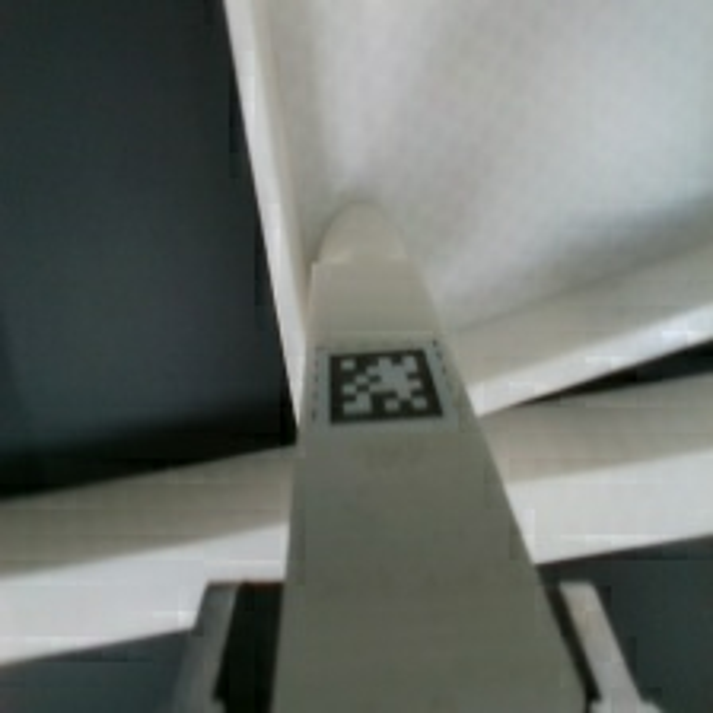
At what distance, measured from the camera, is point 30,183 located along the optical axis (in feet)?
0.58

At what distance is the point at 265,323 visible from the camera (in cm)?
19.0

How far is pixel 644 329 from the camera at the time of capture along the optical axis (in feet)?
0.57

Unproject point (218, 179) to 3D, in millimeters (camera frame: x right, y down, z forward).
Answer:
(-50, -34, 176)

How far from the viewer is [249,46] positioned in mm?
141

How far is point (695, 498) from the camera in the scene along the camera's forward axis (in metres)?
0.18

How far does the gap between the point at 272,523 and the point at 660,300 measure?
0.14 meters

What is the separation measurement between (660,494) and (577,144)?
7.5 centimetres

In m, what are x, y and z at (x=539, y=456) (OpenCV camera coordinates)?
(0.064, 0.021, 0.181)

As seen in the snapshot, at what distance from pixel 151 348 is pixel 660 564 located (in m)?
0.22

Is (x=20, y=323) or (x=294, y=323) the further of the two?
(x=20, y=323)

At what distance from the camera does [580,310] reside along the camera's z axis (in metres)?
0.18

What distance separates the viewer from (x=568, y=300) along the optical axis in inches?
7.29

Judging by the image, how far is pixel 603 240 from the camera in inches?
7.18

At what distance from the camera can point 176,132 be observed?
0.17m

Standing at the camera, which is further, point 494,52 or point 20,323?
point 20,323

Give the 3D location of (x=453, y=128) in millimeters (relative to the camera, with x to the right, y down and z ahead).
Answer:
(31, -43, 172)

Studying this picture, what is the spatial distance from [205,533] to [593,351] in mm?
139

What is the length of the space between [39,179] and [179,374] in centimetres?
6.0

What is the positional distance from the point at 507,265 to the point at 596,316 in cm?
3.2
